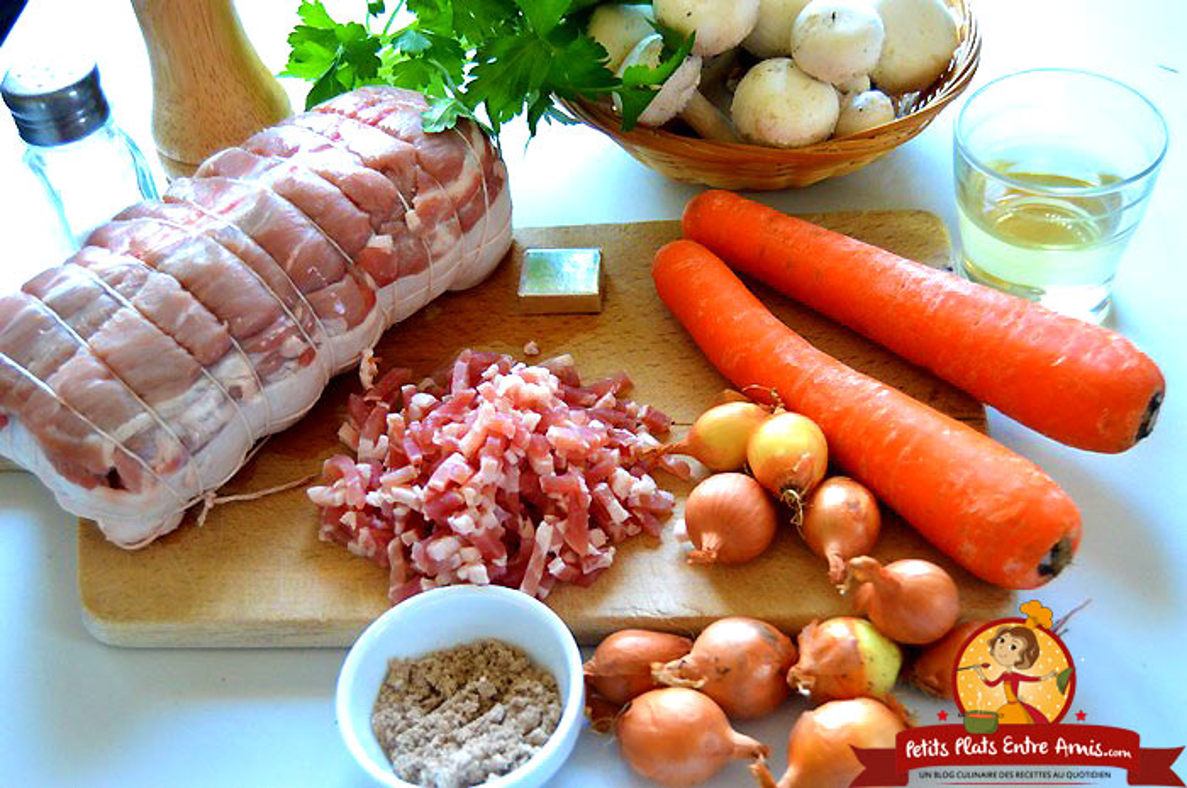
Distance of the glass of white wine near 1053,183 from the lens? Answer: Approximately 67.4 centimeters
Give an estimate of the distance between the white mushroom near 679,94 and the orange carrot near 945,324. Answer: Approximately 13.6 centimeters
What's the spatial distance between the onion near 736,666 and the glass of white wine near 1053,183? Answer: Approximately 24.7 centimeters
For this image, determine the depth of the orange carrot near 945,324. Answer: Approximately 63.7 centimeters
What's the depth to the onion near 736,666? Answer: Approximately 55.1 centimeters
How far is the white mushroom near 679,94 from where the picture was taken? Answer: Approximately 67.1 centimeters
